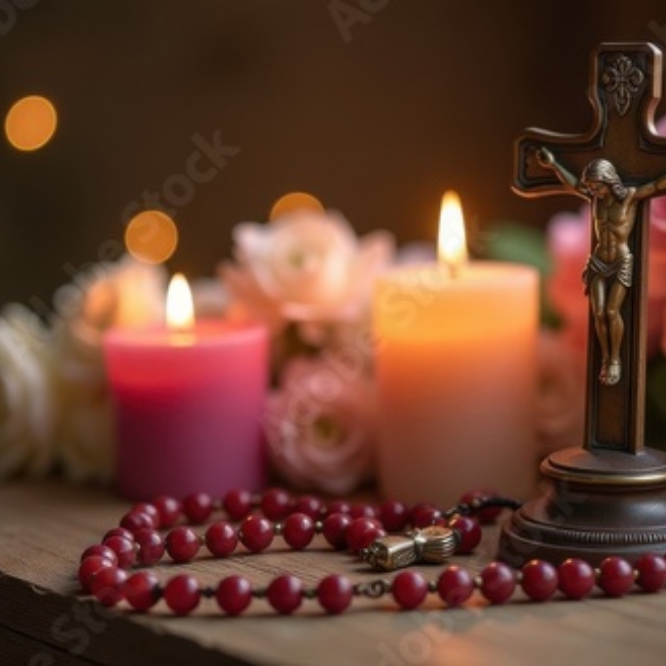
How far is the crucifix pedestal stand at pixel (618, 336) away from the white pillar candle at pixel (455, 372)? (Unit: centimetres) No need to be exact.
Roughly 9cm in a straight line.

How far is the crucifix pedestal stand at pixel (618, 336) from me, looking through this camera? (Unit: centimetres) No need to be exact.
Its depth is about 63cm.

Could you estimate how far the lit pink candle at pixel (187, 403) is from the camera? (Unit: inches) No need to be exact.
Roughly 28in.

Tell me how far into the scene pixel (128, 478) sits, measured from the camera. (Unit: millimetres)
Pixel (128, 478) sits about 729mm away.

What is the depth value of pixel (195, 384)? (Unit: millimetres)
722mm, roughly.

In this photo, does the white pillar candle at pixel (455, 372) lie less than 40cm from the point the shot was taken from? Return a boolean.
False

